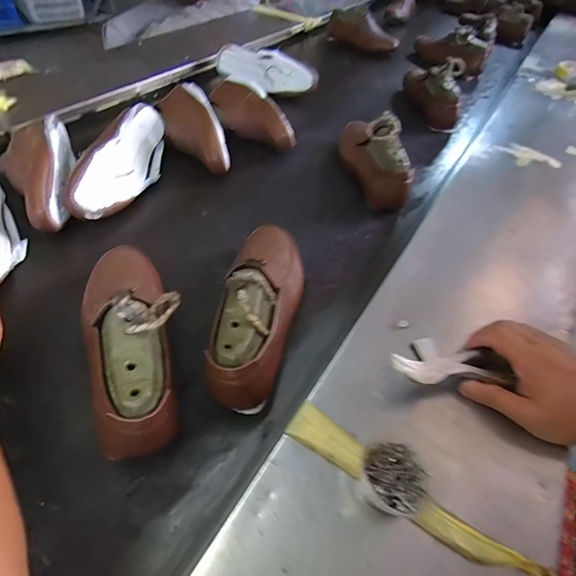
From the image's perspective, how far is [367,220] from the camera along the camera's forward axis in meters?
0.590

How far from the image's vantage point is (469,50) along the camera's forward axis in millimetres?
1062

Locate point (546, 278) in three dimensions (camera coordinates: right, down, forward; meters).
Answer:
(0.345, -0.013, 0.476)

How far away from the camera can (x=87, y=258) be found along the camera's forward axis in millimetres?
567

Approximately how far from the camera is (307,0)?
2.239 metres

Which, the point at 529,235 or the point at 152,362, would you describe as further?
the point at 529,235

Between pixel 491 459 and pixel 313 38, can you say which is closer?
pixel 491 459

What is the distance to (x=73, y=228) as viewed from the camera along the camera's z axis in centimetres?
55.2

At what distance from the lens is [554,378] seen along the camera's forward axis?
310 mm

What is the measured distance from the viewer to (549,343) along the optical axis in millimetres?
334

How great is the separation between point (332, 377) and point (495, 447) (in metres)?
0.160

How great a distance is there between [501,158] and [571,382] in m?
0.544

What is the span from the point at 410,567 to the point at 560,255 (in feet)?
1.492

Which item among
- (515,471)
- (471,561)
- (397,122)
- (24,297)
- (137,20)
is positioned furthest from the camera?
(137,20)

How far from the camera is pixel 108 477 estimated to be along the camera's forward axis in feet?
1.063

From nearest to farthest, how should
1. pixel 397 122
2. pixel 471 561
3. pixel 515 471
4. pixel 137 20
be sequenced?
1. pixel 471 561
2. pixel 515 471
3. pixel 397 122
4. pixel 137 20

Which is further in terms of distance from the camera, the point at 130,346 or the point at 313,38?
the point at 313,38

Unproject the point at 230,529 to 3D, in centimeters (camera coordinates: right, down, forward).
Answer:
(-4.4, 18.3, 27.0)

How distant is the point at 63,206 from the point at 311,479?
485 mm

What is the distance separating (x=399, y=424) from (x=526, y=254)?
0.336 metres

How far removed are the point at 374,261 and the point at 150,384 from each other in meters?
0.372

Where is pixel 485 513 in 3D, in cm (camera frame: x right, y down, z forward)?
(16.0, 18.3, 28.8)

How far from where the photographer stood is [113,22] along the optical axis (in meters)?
1.145
